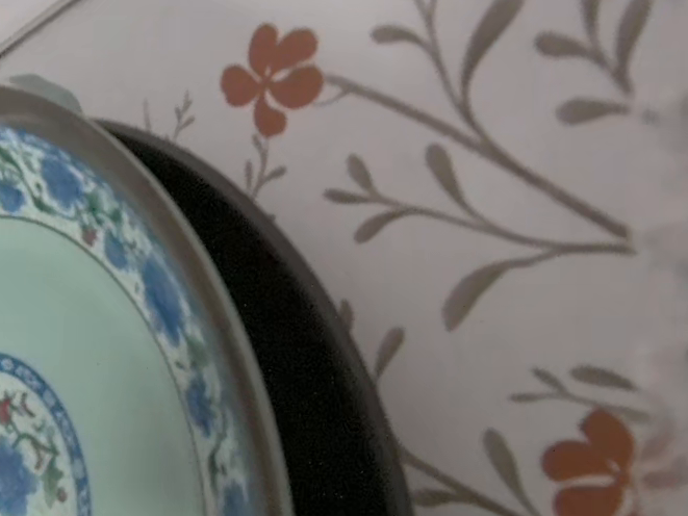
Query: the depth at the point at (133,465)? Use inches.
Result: 4.6 inches
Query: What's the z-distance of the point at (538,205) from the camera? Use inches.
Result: 4.2 inches
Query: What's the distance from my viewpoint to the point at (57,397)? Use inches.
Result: 5.0 inches
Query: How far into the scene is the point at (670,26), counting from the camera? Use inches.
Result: 4.0 inches
